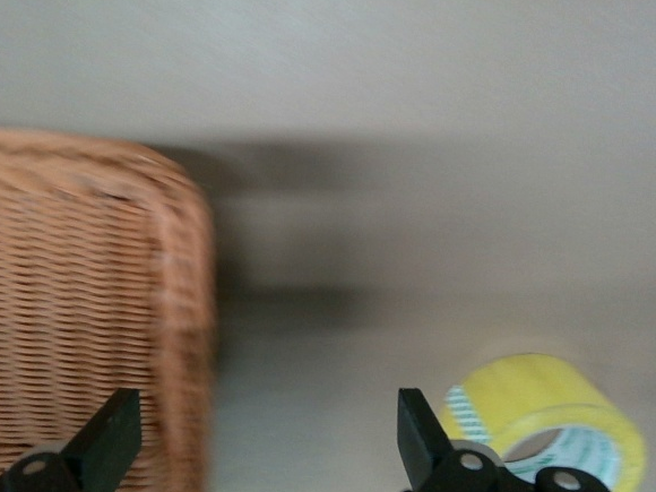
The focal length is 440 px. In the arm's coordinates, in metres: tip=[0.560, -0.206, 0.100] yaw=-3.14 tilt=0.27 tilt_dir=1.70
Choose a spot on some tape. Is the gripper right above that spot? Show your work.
Tape: at (547, 410)
Where the gripper would land: (273, 280)
Error right in the image ≈ 0.150 m
Error up in the image ≈ -0.064 m
Image right, in the arm's axes = (cos(yaw), sin(yaw)) = (cos(-3.14), sin(-3.14)) = (-1.000, -0.002)
Image up, in the arm's axes = (-sin(yaw), cos(yaw)) = (0.002, -1.000)
Move = error right × image right + error up × image up = 0.150 × (-1.000, -0.002) + (-0.064) × (0.002, -1.000) = (-0.150, 0.064) m
Goal = tip + move = (0.560, -0.206) + (-0.150, 0.064) = (0.410, -0.142) m
Distance to move = √((-0.150)² + 0.064²) = 0.163 m
Lined up (within 0.02 m)? 0.163 ≥ 0.02, so no
